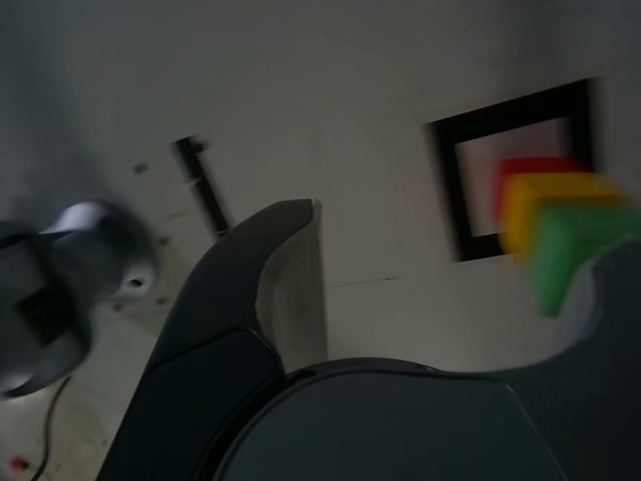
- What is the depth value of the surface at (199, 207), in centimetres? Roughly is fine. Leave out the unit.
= 33
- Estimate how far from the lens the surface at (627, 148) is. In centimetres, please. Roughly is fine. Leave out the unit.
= 24
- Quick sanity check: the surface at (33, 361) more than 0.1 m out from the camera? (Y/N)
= Y
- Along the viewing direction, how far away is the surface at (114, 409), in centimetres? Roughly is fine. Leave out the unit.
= 49
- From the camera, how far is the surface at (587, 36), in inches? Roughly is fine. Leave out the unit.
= 9
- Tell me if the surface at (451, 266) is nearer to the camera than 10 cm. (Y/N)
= N
